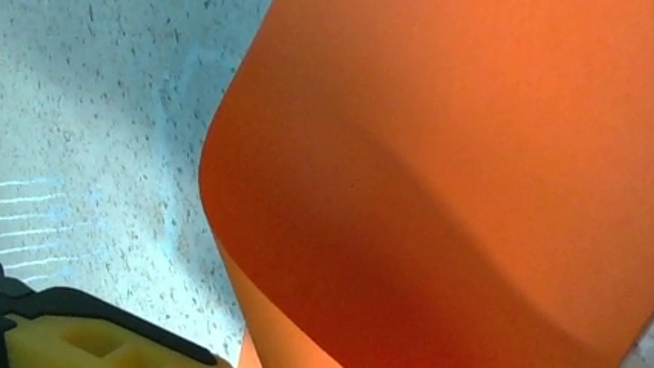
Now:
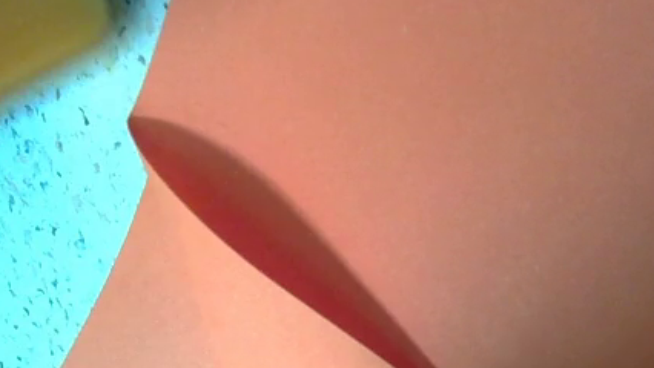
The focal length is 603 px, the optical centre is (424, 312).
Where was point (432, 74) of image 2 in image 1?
[432, 52]
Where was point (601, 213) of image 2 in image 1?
[538, 123]
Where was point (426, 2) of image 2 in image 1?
[425, 5]
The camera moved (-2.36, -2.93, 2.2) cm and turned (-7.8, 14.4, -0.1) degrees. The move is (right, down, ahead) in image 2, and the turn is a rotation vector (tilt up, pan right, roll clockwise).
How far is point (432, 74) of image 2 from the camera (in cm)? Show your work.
Match in image 1: (432, 52)
Lens distortion: small
With the camera's turn undone = (432, 52) rotated by (7.8, -14.4, 0.1) degrees = (273, -62)
Shift in x = 273 − 432 = -159 px
Pixels from centre = 273 − 424 = -151 px
Depth = (focal length × move right − pixels from centre × move ahead) ÷ shift = (603 × (-2.36) − (-151) × 2.2) ÷ (-159) = (-1423.08 − (-332.2)) ÷ (-159) = -1090.88 ÷ (-159) = 6.9 cm
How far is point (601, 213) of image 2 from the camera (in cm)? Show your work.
Match in image 1: (538, 123)
Lens distortion: small
With the camera's turn undone = (538, 123) rotated by (7.8, -14.4, 0.1) degrees = (387, 32)
Shift in x = 387 − 601 = -214 px
Pixels from centre = 387 − 424 = -37 px
Depth = (focal length × move right − pixels from centre × move ahead) ÷ shift = (603 × (-2.36) − (-37) × 2.2) ÷ (-214) = (-1423.08 − (-81.4)) ÷ (-214) = -1341.68 ÷ (-214) = 6.3 cm
